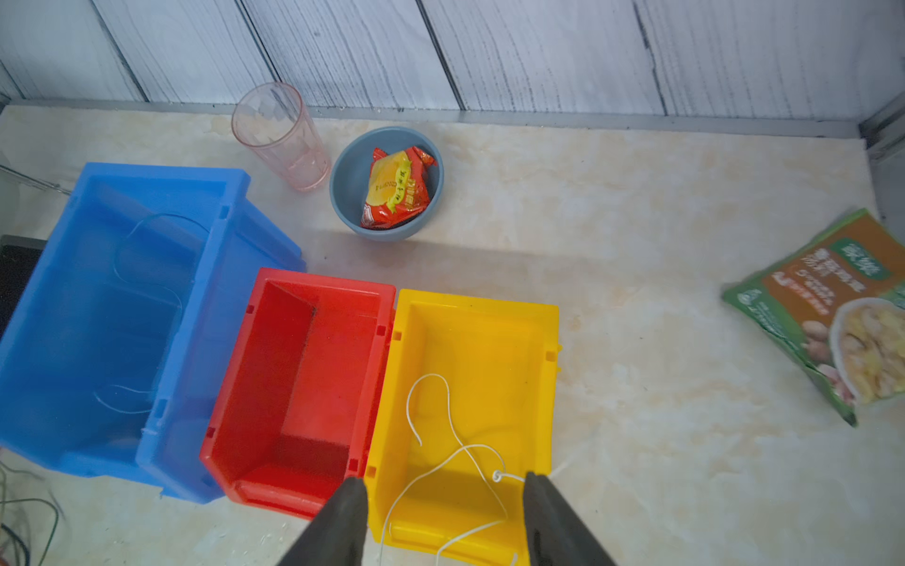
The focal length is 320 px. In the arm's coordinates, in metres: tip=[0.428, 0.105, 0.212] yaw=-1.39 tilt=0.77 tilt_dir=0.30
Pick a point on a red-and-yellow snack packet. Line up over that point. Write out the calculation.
Red-and-yellow snack packet: at (396, 188)
Going straight down, the gripper lands at: (473, 432)
Gap right in the image ≈ -0.069 m
Gap up in the image ≈ 0.207 m
Image right, in the arm's axes = (cos(yaw), sin(yaw)) = (cos(-1.39), sin(-1.39)) = (0.180, -0.984)
Image up, in the arm's axes = (-sin(yaw), cos(yaw)) = (0.984, 0.180)
Move = gap right × image right + gap up × image up = -0.069 × (0.180, -0.984) + 0.207 × (0.984, 0.180) = (0.191, 0.105) m
New position = tip + move = (0.428, 0.105) + (0.191, 0.105) = (0.619, 0.210) m
Length of the move = √(0.191² + 0.105²) = 0.218 m
Lined up before the move (within 0.02 m)? 0.218 ≥ 0.02, so no
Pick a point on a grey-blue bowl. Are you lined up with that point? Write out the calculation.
Grey-blue bowl: at (343, 196)
Going straight down, the gripper lands at: (473, 432)
Gap right in the image ≈ -0.129 m
Gap up in the image ≈ 0.213 m
Image right, in the arm's axes = (cos(yaw), sin(yaw)) = (cos(-1.39), sin(-1.39)) = (0.180, -0.984)
Image up, in the arm's axes = (-sin(yaw), cos(yaw)) = (0.984, 0.180)
Move = gap right × image right + gap up × image up = -0.129 × (0.180, -0.984) + 0.213 × (0.984, 0.180) = (0.186, 0.165) m
New position = tip + move = (0.428, 0.105) + (0.186, 0.165) = (0.614, 0.270) m
Length of the move = √(0.186² + 0.165²) = 0.249 m
Lined up (within 0.02 m)? 0.249 ≥ 0.02, so no
